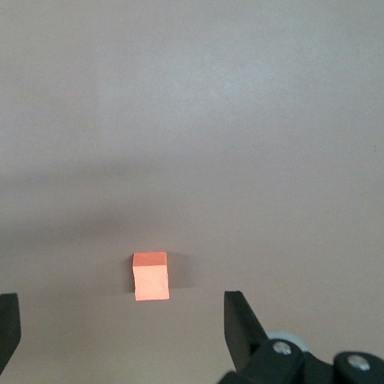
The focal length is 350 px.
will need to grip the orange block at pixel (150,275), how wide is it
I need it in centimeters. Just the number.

6.1

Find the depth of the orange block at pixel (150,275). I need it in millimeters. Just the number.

588

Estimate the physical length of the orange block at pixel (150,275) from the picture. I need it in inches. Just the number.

3.4

